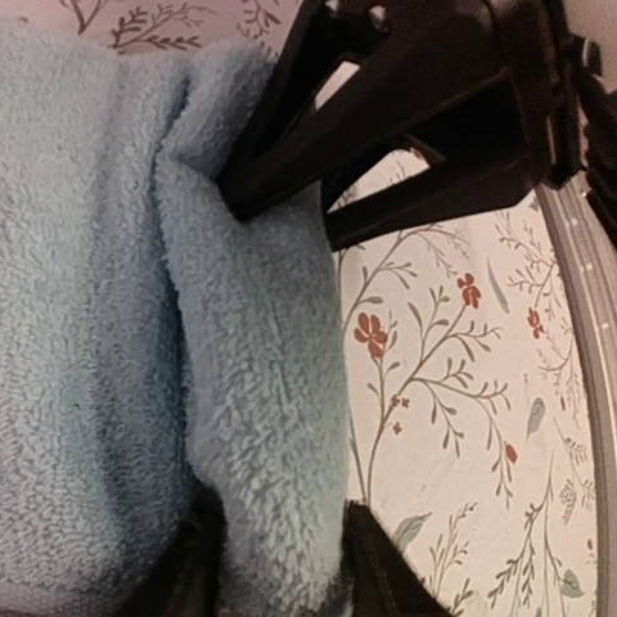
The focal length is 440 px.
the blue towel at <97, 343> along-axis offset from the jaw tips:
1.8 cm
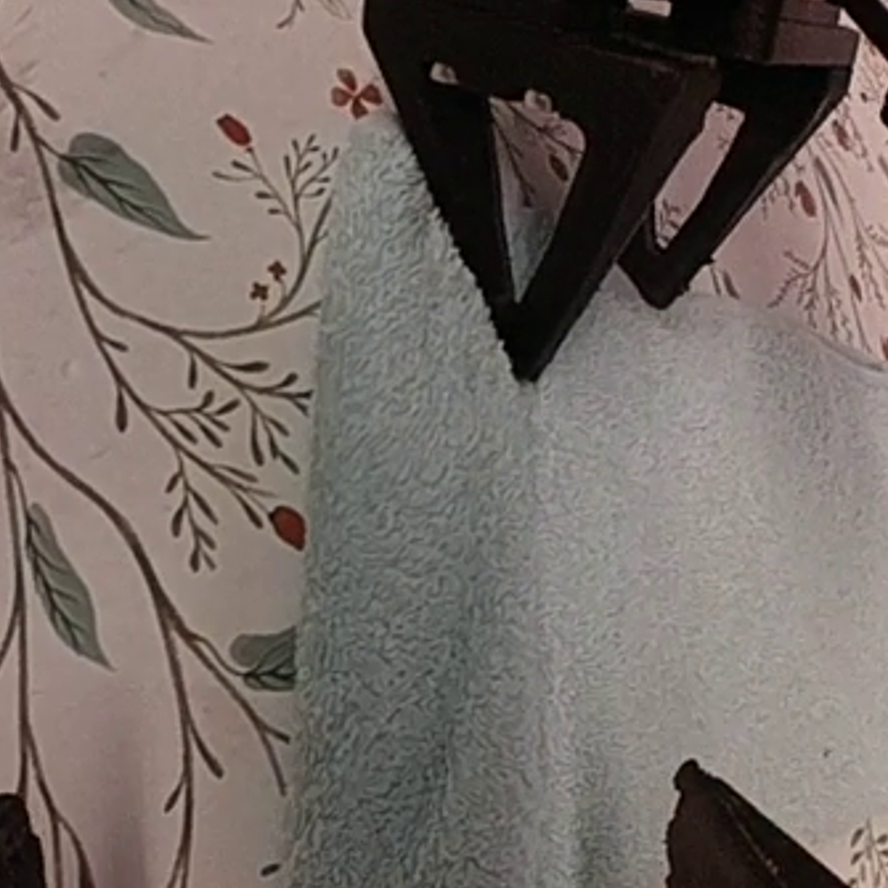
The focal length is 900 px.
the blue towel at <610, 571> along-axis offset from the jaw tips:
9.2 cm
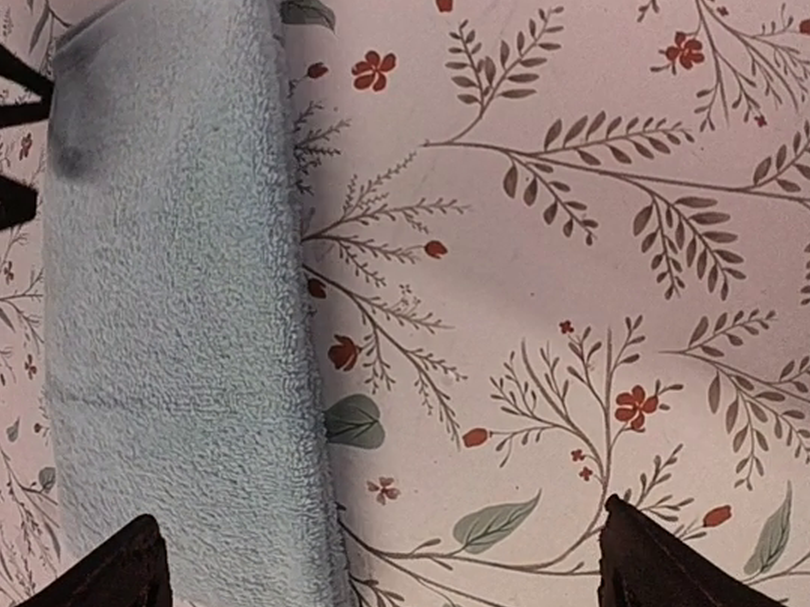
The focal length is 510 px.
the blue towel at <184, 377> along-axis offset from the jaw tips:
10.0 cm
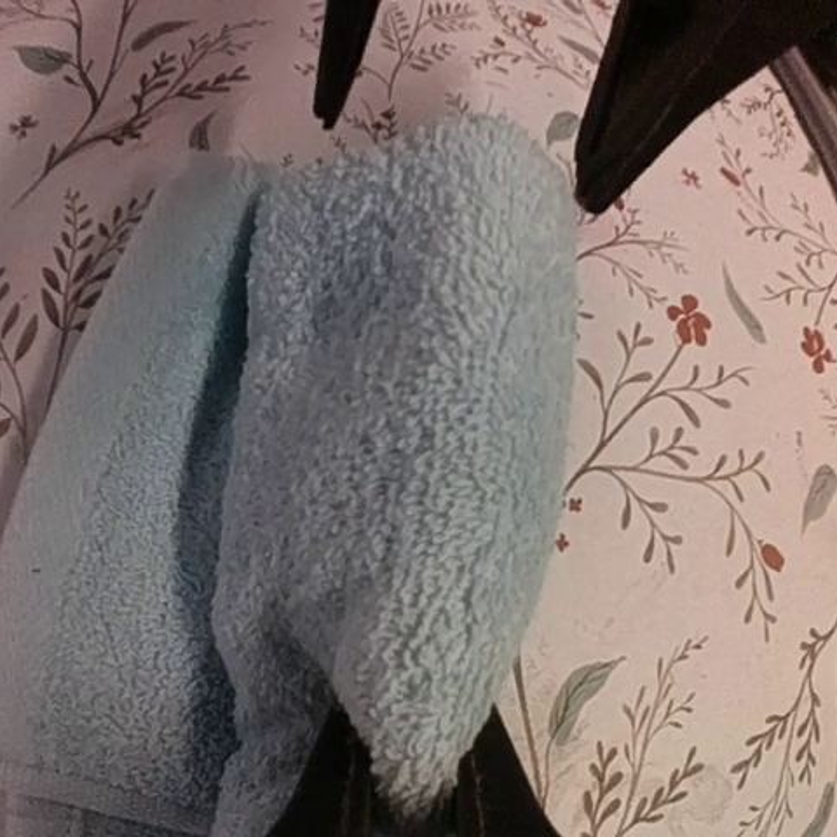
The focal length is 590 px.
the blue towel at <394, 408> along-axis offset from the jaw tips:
1.2 cm
